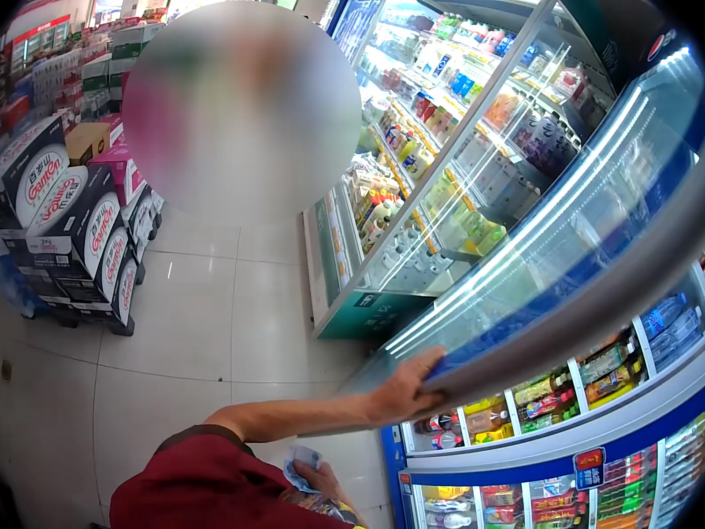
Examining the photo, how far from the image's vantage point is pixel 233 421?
0.308 metres

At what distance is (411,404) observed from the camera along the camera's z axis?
1.132ft

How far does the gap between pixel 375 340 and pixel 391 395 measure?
1.157 metres

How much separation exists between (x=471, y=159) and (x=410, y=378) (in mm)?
868

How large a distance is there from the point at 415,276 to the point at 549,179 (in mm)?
693

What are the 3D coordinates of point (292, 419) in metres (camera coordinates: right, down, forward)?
(-0.086, 0.226, 0.340)

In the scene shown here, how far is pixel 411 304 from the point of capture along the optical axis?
1.281 meters

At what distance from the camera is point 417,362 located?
38.6 centimetres

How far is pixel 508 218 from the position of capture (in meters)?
0.921

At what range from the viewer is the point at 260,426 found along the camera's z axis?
0.324 meters

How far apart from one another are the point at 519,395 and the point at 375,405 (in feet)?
2.427

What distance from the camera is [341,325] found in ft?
4.219

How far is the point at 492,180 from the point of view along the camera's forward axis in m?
0.825

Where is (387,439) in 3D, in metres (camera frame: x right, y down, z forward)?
(0.191, 0.897, 1.177)

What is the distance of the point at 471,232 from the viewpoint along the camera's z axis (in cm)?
93.7

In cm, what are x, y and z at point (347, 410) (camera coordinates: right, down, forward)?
(-0.5, 21.3, 35.4)
